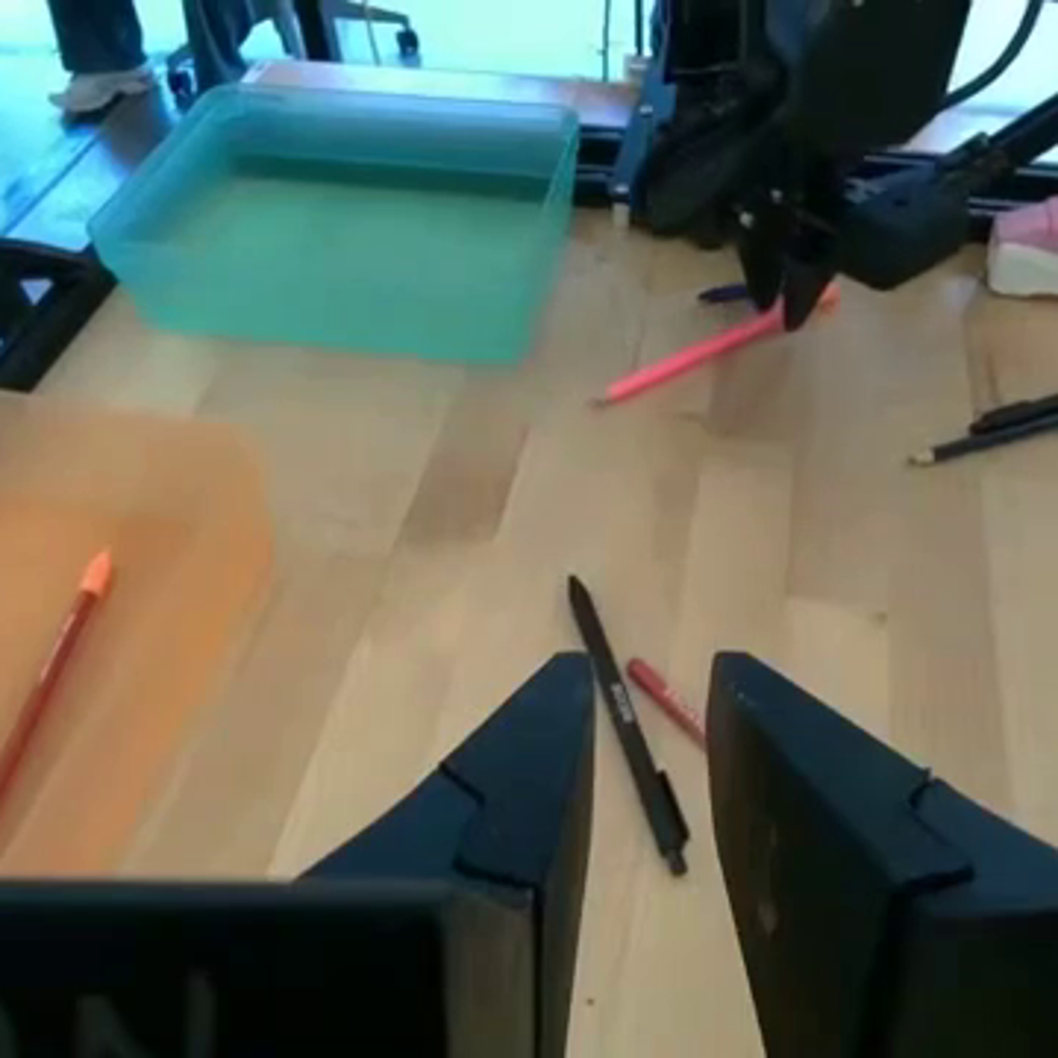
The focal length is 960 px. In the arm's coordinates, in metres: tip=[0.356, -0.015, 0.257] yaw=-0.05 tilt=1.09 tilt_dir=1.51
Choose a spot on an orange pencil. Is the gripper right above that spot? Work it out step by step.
Orange pencil: at (27, 706)
Where the gripper would land: below the image
Gap right in the image ≈ -0.242 m
Gap up in the image ≈ 0.163 m
Image right, in the arm's axes = (cos(yaw), sin(yaw)) = (cos(-0.05), sin(-0.05)) = (0.999, -0.050)
Image up, in the arm's axes = (-sin(yaw), cos(yaw)) = (0.050, 0.999)
Move = gap right · image right + gap up · image up = -0.242 · (0.999, -0.050) + 0.163 · (0.050, 0.999) = (-0.234, 0.175) m
New position = tip + move = (0.356, -0.015) + (-0.234, 0.175) = (0.122, 0.160) m
Length of the move = √((-0.234)² + 0.175²) = 0.292 m
Lined up (within 0.02 m)? 0.292 ≥ 0.02, so no
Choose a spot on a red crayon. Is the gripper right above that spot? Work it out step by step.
Red crayon: at (665, 700)
Where the gripper would land: below the image
Gap right in the image ≈ 0.032 m
Gap up in the image ≈ 0.164 m
Image right, in the arm's axes = (cos(yaw), sin(yaw)) = (cos(-0.05), sin(-0.05)) = (0.999, -0.050)
Image up, in the arm's axes = (-sin(yaw), cos(yaw)) = (0.050, 0.999)
Move = gap right · image right + gap up · image up = 0.032 · (0.999, -0.050) + 0.164 · (0.050, 0.999) = (0.040, 0.162) m
New position = tip + move = (0.356, -0.015) + (0.040, 0.162) = (0.396, 0.147) m
Length of the move = √(0.040² + 0.162²) = 0.167 m
Lined up (within 0.02 m)? 0.167 ≥ 0.02, so no
